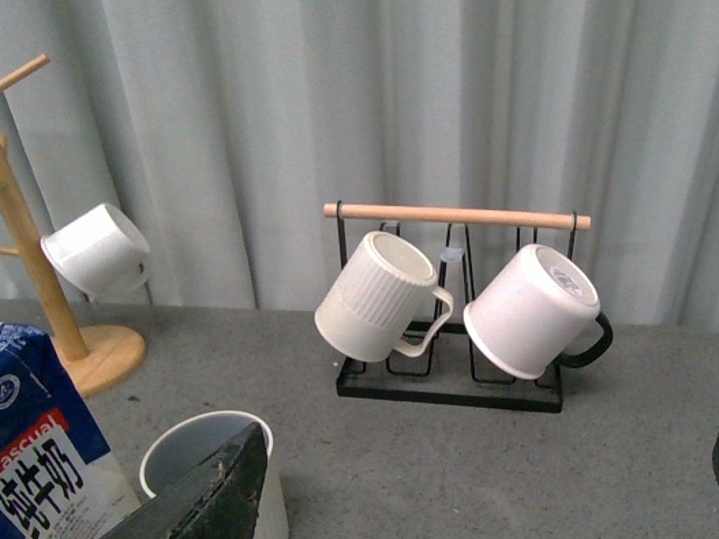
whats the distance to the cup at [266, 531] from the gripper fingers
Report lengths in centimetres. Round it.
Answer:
32 centimetres
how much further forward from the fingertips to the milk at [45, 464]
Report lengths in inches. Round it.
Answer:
5 inches
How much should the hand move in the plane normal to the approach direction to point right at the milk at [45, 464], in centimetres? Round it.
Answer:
left 21 centimetres, down 14 centimetres
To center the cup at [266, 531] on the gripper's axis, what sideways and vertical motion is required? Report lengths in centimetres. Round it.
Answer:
left 12 centimetres, down 24 centimetres
